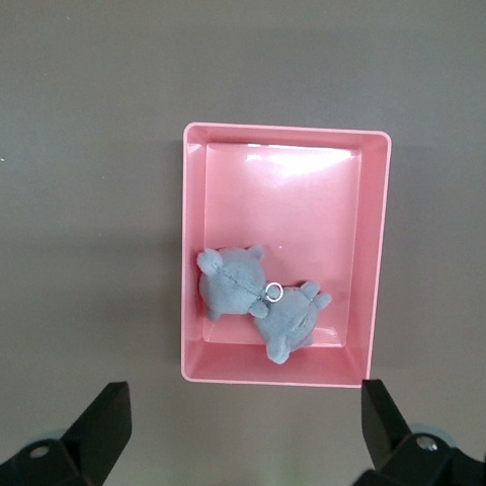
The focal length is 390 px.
I need to move sideways to line up with the glossy pink bin at (x=373, y=254), and the move is 14.3 cm to the right.
The distance from the fingertips to the fuzzy grey plush toy at (x=257, y=305) is 36.2 cm.
The fingertips would draw level with the glossy pink bin at (x=373, y=254) after a forward move of 33.9 cm.
